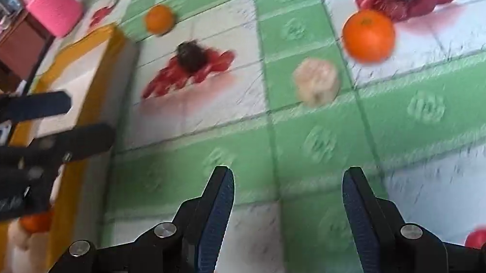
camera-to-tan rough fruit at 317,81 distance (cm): 18.1
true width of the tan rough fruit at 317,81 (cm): 2.7
